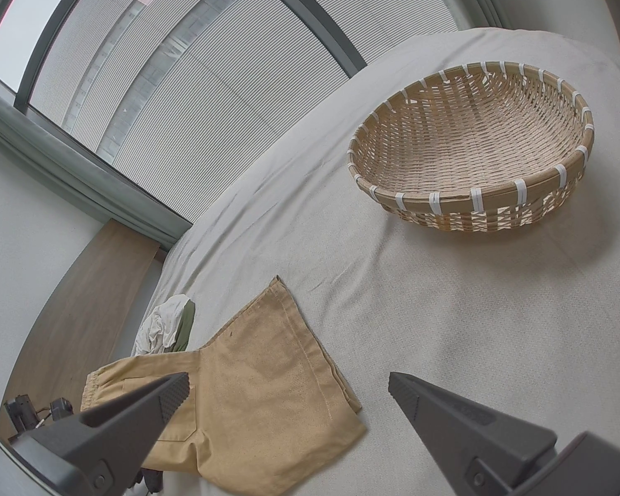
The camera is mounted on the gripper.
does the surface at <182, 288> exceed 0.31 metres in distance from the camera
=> Yes.
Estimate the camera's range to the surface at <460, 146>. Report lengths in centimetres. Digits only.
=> 26
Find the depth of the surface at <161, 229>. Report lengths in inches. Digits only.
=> 47
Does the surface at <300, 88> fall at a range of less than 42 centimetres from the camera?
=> No.
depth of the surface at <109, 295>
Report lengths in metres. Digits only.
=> 0.80
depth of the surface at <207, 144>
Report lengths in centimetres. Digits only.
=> 109
